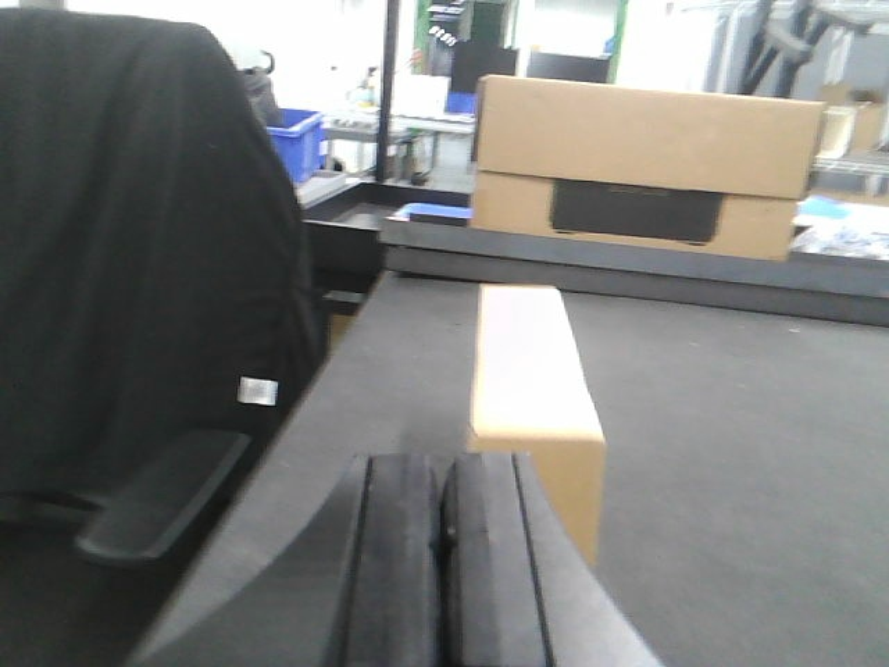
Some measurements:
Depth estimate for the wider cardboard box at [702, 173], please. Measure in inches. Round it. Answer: 38 inches
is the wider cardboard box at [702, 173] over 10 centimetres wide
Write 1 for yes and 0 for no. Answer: 1
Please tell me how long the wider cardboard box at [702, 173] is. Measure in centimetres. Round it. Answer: 46 centimetres
